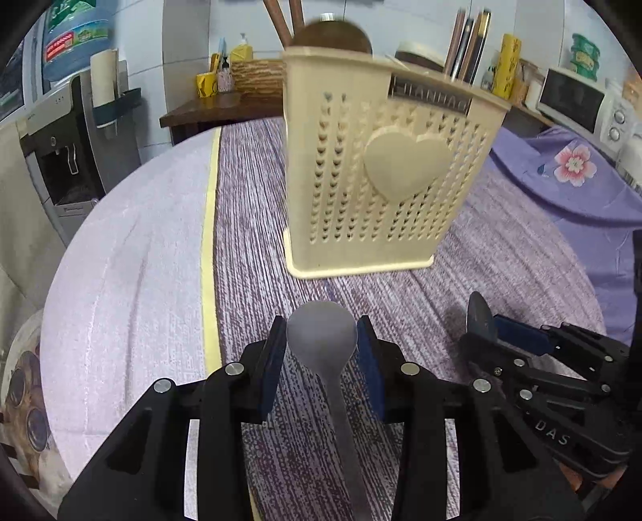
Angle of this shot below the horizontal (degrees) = 47
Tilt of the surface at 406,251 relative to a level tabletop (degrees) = 88
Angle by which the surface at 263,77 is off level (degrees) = 78
